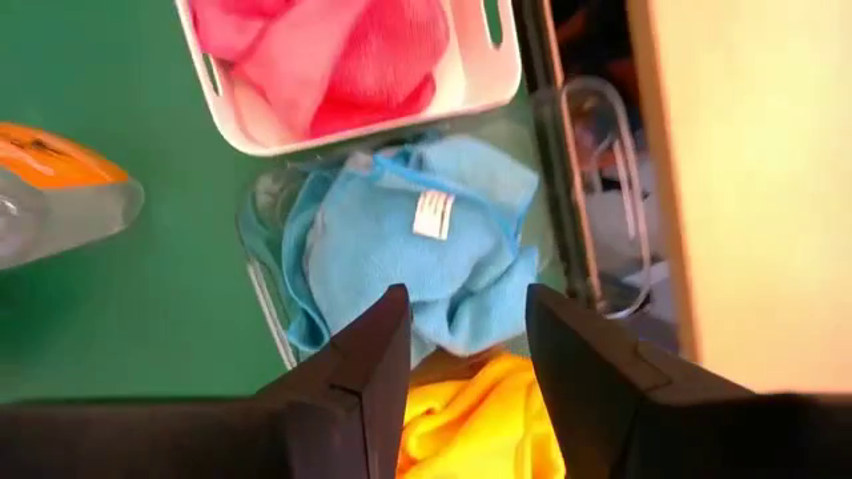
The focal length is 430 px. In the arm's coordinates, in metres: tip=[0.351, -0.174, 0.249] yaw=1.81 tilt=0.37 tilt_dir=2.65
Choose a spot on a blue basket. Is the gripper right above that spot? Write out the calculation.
Blue basket: at (398, 272)
Where the gripper would land: (377, 247)
Gap right in the image ≈ 0.013 m
Gap up in the image ≈ -0.014 m
Image right, in the arm's axes = (cos(yaw), sin(yaw)) = (cos(1.81), sin(1.81)) = (-0.237, 0.972)
Image up, in the arm's axes = (-sin(yaw), cos(yaw)) = (-0.972, -0.237)
Move = gap right × image right + gap up × image up = 0.013 × (-0.237, 0.972) + (-0.014) × (-0.972, -0.237) = (0.011, 0.016) m
Target = tip + move = (0.351, -0.174) + (0.011, 0.016) = (0.362, -0.158) m
Length of the move = √(0.011² + 0.016²) = 0.019 m
Lined up (within 0.02 m)? 0.019 < 0.02, so yes
